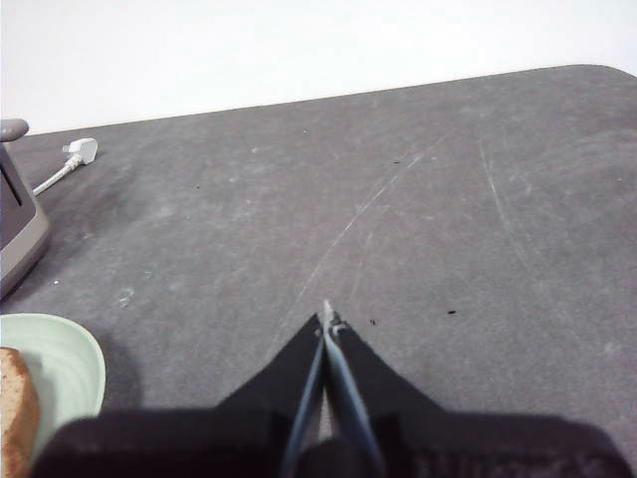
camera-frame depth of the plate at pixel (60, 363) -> 29.0 centimetres
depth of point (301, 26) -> 69.6 centimetres
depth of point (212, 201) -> 47.6 centimetres
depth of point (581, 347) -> 26.5 centimetres
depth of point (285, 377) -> 9.0 centimetres
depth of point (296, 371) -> 9.2 centimetres
